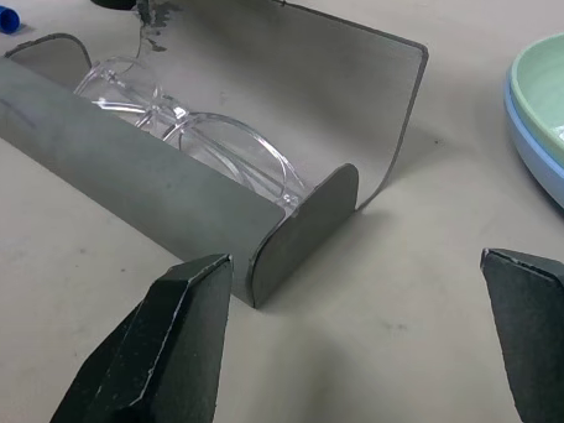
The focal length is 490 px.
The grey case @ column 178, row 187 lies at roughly 15.0 centimeters from the camera.
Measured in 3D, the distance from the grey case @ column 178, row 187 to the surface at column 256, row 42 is 8.8 centimeters.
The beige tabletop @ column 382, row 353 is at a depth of 14.0 centimeters.
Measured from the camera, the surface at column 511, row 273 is 8.8 centimeters away.
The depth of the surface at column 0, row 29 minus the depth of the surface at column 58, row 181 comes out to 7.6 centimeters.
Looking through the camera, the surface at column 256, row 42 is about 20.8 centimeters away.
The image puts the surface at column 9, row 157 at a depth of 20.0 centimeters.
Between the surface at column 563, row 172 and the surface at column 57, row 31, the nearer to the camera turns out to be the surface at column 563, row 172.
